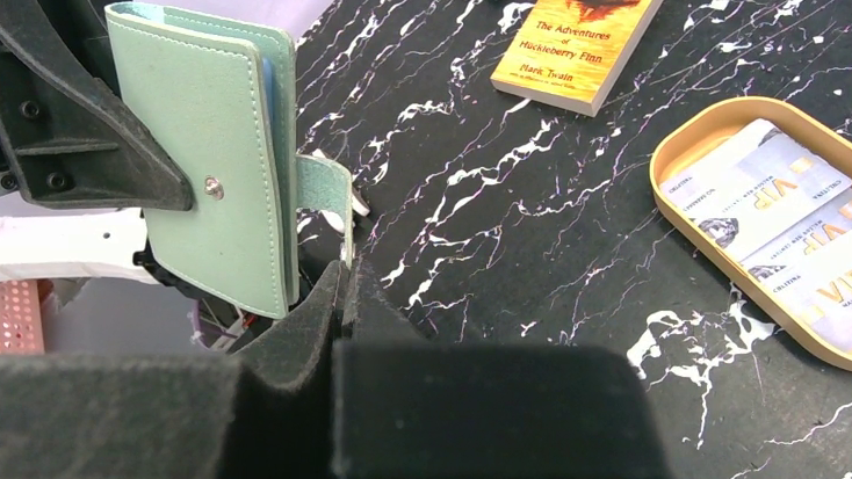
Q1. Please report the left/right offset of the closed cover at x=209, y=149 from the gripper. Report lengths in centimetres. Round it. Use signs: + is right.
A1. -5

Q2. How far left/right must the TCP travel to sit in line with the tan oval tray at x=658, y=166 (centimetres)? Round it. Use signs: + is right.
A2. +22

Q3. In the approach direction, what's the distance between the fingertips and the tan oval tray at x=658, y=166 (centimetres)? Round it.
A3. 18

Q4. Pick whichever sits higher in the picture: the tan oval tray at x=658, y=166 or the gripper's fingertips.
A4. the tan oval tray at x=658, y=166

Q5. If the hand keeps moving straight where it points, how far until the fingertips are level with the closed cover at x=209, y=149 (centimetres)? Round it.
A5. 4

